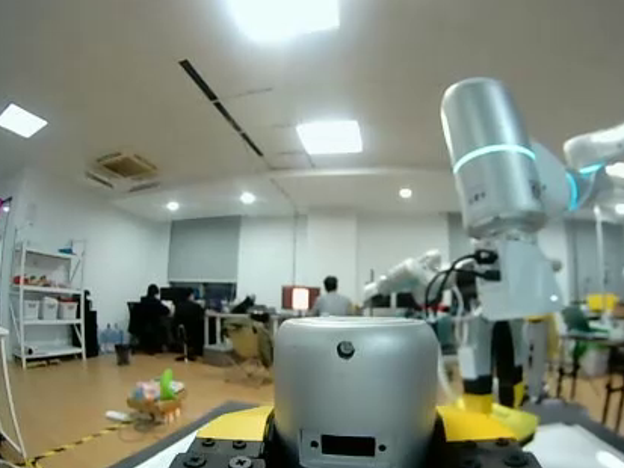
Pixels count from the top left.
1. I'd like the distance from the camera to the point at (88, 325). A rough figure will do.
About 3.9 m
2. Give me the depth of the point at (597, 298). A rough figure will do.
About 3.0 m
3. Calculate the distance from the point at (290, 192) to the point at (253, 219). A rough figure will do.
About 1.1 m
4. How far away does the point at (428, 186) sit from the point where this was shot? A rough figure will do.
About 4.1 m
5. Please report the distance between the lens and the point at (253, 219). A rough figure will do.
About 5.3 m
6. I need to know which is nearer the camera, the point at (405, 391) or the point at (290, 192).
The point at (405, 391)
